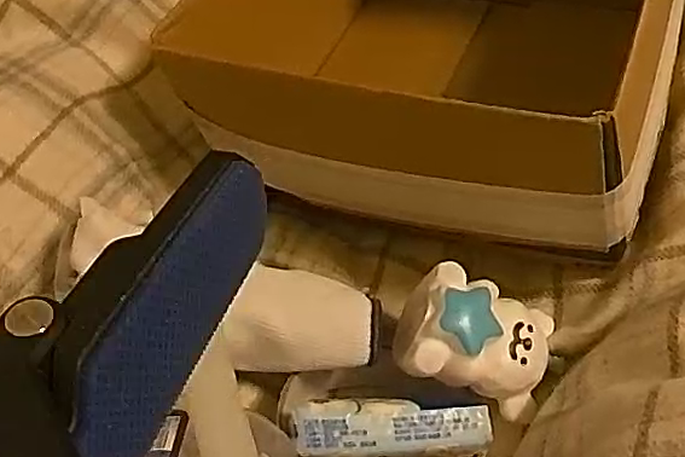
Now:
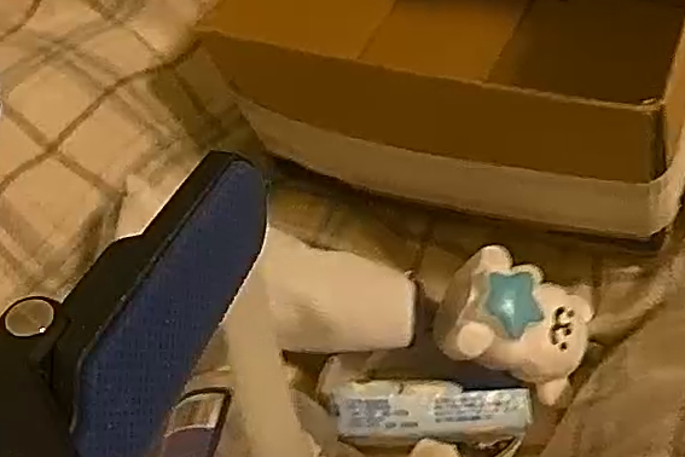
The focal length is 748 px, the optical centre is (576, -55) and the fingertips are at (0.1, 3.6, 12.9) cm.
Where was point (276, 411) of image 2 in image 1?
[232, 432]
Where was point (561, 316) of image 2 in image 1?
[520, 330]
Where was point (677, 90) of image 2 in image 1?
[629, 99]
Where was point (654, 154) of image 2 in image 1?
[607, 165]
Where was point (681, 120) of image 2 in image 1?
[637, 129]
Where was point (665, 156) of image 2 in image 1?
[619, 167]
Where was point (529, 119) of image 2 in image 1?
[482, 132]
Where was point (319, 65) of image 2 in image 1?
[273, 82]
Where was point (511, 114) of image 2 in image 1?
[464, 127]
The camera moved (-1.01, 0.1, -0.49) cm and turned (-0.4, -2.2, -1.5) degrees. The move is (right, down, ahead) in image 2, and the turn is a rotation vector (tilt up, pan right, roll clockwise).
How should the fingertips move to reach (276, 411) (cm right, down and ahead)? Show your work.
Match in image 1: (232, 432)
Lens distortion: too large to triangulate
Estimated depth ≈ 19.1 cm
Right of the camera ≈ -9.6 cm
Down from the camera ≈ 14.9 cm
From the fingertips = (right, down, depth) − fingertips = (-9.6, 14.9, 19.1) − (0.1, 3.6, 12.9) = (-9.7, 11.3, 6.2) cm
Is that point where the fingertips would close? no
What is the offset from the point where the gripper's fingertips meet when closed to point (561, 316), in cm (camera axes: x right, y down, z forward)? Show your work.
Match in image 1: (520, 330)
Lens distortion: too large to triangulate
Estimated depth ≈ 28.6 cm
Right of the camera ≈ -0.6 cm
Down from the camera ≈ 15.5 cm
From the fingertips = (right, down, depth) − fingertips = (-0.6, 15.5, 28.6) − (0.1, 3.6, 12.9) = (-0.7, 11.9, 15.7) cm
Is that point where the fingertips would close? no
